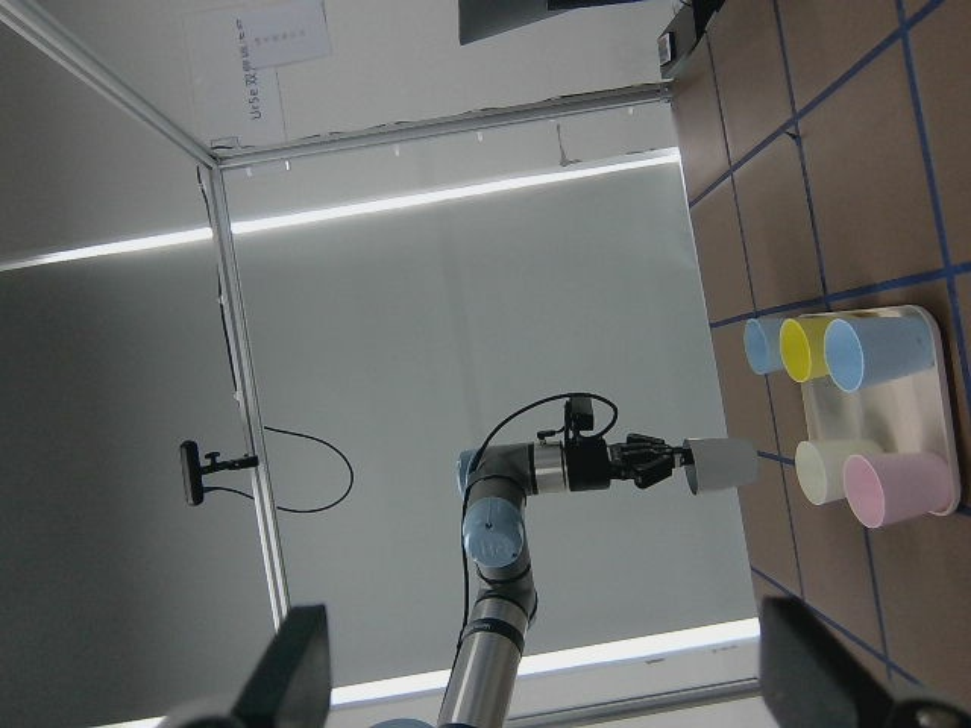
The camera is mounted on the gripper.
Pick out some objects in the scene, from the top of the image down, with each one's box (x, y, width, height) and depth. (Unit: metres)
white tray: [801, 305, 161, 211], 0.766 m
yellow cup: [780, 315, 54, 67], 0.823 m
blue cup: [824, 317, 111, 76], 0.748 m
blue cup: [743, 318, 41, 57], 0.959 m
pink cup: [844, 452, 109, 76], 0.701 m

